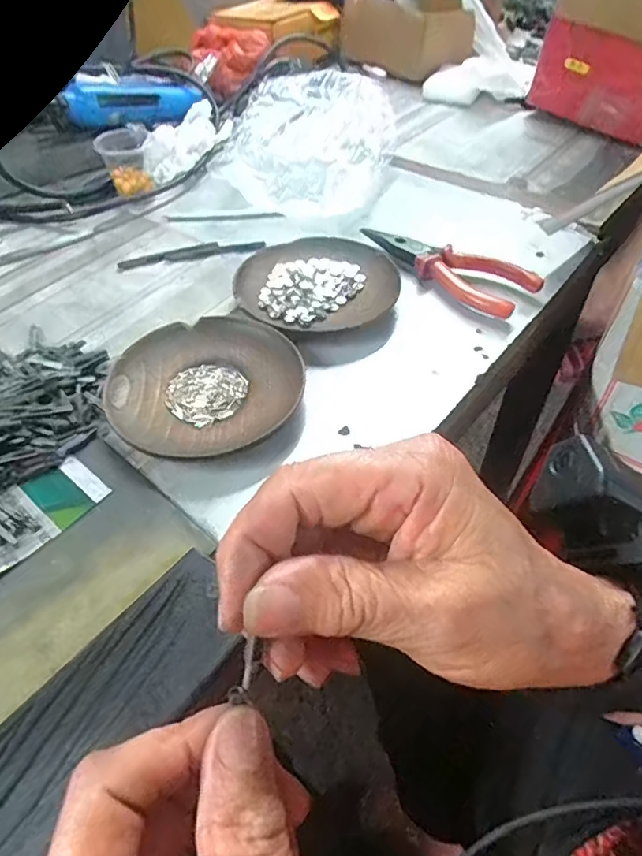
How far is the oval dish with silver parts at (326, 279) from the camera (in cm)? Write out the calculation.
Opposite edges: (233, 285), (400, 285)
Physical span across the line of sight ≈ 12.1 cm
Span in pixels = 400 - 233 = 167 px
Focal length ≈ 560 px
Depth = focal length × physical span / span in pixels = 560 × 12.1 / 167 = 40.6 cm
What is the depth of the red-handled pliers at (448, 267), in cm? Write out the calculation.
Opposite edges: (360, 232), (543, 286)
Physical span across the line of sight ≈ 14.5 cm
Span in pixels = √((543 - 360)² + (286 - 232)²) = 191 px
Depth = focal length × physical span / span in pixels = 560 × 14.5 / 191 = 42.5 cm
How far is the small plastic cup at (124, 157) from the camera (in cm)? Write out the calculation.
Opposite edges: (119, 128), (129, 197)
Physical span across the line of sight ≈ 6.3 cm
Span in pixels = √((129 - 119)² + (197 - 128)²) = 70 px
Depth = focal length × physical span / span in pixels = 560 × 6.3 / 70 = 50.4 cm
